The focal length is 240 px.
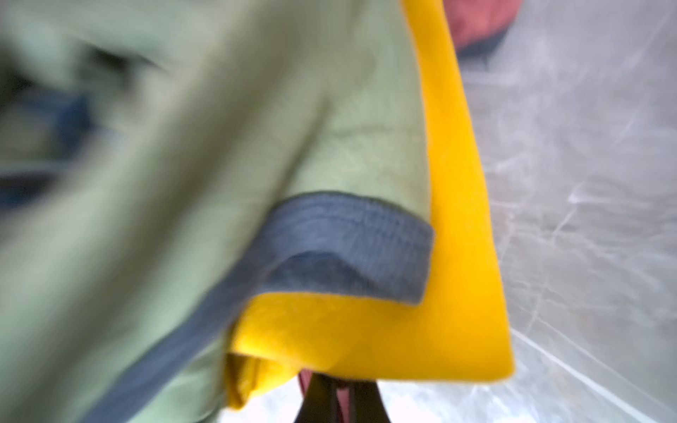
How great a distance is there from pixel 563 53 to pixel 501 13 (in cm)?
3.9

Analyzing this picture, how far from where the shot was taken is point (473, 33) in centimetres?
12.2

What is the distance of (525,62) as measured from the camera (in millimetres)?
129

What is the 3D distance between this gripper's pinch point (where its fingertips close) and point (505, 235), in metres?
0.10

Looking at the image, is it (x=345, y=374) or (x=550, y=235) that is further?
(x=550, y=235)

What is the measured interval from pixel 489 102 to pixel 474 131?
0.67 inches

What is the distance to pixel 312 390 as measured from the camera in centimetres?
6.6

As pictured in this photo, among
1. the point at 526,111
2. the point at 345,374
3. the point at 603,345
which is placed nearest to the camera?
the point at 345,374

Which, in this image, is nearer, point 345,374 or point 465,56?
point 345,374

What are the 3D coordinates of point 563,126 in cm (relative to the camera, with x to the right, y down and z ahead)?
(11.4, -4.0, 12.0)

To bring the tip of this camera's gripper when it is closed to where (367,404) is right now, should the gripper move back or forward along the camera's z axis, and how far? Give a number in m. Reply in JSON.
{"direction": "back", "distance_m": 0.032}

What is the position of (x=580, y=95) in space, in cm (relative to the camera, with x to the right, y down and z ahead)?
(12.2, -5.4, 11.9)

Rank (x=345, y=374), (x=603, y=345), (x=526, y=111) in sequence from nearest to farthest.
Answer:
(x=345, y=374) < (x=603, y=345) < (x=526, y=111)

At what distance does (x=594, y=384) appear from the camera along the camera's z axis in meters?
0.10

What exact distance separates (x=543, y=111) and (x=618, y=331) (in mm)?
101

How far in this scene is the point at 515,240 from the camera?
120 mm

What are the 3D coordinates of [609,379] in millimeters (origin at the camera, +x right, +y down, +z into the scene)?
(117, 68, 102)

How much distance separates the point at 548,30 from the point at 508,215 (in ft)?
0.32

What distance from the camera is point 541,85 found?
0.411 feet

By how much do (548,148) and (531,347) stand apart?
0.09 meters

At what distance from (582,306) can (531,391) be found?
0.143 feet

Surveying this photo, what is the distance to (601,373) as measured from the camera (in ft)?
0.34

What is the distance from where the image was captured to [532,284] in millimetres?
115

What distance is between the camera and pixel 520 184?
0.12 metres

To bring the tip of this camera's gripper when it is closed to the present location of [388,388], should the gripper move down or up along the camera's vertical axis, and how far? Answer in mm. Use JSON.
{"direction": "down", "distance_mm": 41}

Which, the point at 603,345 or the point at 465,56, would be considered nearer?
the point at 603,345

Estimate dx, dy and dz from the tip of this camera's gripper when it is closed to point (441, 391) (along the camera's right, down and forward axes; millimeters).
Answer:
(54, 36, 27)
